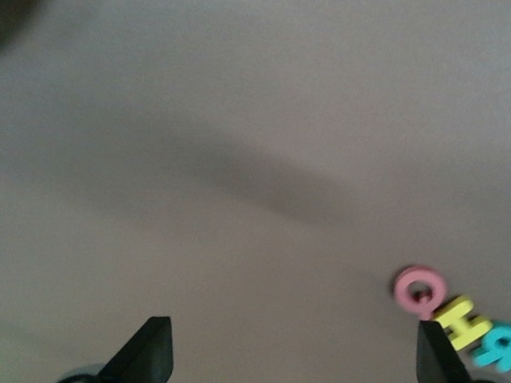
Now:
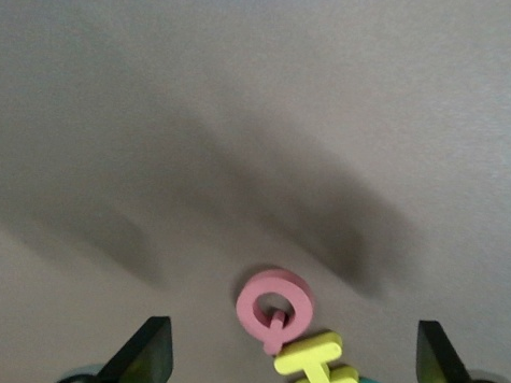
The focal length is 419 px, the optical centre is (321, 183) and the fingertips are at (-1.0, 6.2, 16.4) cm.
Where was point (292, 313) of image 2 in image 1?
[432, 290]
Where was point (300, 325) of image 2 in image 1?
[440, 296]
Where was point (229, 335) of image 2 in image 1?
[391, 315]
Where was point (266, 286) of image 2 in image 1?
[411, 278]
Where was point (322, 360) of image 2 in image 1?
[461, 315]
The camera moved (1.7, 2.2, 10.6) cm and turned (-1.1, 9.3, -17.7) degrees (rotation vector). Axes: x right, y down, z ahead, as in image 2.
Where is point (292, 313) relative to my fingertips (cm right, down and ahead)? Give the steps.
Same point in image 1: (432, 290)
Lens distortion: small
Without the rotation = (432, 290) rotated by (1.1, -9.3, 17.7) degrees = (327, 297)
Parallax in x = 327 − 292 = 35 px
Pixels from centre = 327 − 321 = 6 px
Depth = (focal length × move right − pixels from centre × move ahead) / parallax = (419 × 1.7 − 6 × 10.6) / 35 = (712.3 − 63.6) / 35 = 648.7 / 35 = 18.5 cm
Right of the camera = (x − centre x) × depth / focal length = (292 − 321) × 18.5 / 419 = -1.3 cm
Down from the camera = (y − centre y) × depth / focal length = (313 − 183) × 18.5 / 419 = 5.7 cm
Offset = (right, down, depth) − fingertips = (-1.3, 5.7, 18.5) − (-1.0, 6.2, 16.4) = (-0.3, -0.5, 2.1) cm
Between the fingers? no
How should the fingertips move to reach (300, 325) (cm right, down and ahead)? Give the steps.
Same point in image 1: (440, 296)
Lens distortion: small
Without the rotation = (440, 296) rotated by (1.1, -9.3, 17.7) degrees = (333, 304)
Parallax in x = 333 − 300 = 33 px
Pixels from centre = 333 − 321 = 12 px
Depth = (focal length × move right − pixels from centre × move ahead) / parallax = (419 × 1.7 − 12 × 10.6) / 33 = (712.3 − 127.2) / 33 = 585.1 / 33 = 17.7 cm
Right of the camera = (x − centre x) × depth / focal length = (300 − 321) × 17.7 / 419 = -0.9 cm
Down from the camera = (y − centre y) × depth / focal length = (325 − 183) × 17.7 / 419 = 6.0 cm
Offset = (right, down, depth) − fingertips = (-0.9, 6.0, 17.7) − (-1.0, 6.2, 16.4) = (0.1, -0.2, 1.3) cm
Between the fingers? maybe
